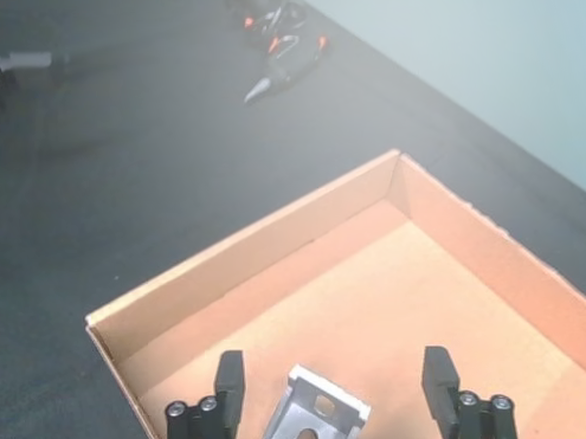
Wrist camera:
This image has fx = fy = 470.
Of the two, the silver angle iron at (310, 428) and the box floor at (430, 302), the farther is the box floor.
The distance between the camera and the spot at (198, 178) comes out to 0.32 m.
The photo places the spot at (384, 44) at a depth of 0.81 m.
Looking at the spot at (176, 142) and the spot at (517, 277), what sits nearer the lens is the spot at (517, 277).
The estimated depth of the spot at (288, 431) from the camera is 0.21 m.
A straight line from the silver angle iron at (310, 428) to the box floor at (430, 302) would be 0.10 m long.
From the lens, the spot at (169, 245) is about 0.28 m away.
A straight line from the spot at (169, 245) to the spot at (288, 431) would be 0.13 m long.
